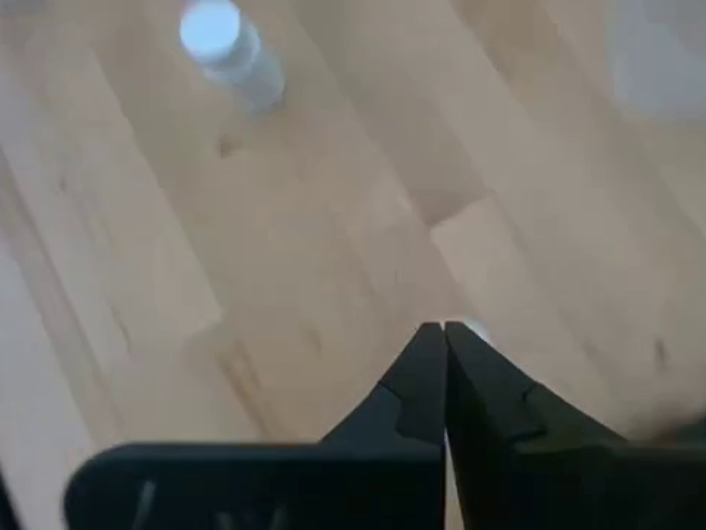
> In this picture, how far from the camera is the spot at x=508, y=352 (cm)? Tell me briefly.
From where the picture was taken, the spot at x=508, y=352 is about 28.2 cm away.
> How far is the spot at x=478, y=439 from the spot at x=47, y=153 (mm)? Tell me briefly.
The spot at x=478, y=439 and the spot at x=47, y=153 sit about 378 mm from each other.
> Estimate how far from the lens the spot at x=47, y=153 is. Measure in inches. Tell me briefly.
The depth of the spot at x=47, y=153 is 13.7 in.
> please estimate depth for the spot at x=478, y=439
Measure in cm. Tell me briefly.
Relative to the camera, the spot at x=478, y=439 sits at a depth of 6.7 cm.
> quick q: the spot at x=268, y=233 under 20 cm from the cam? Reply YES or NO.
NO.
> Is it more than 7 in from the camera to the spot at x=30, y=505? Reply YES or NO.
YES.
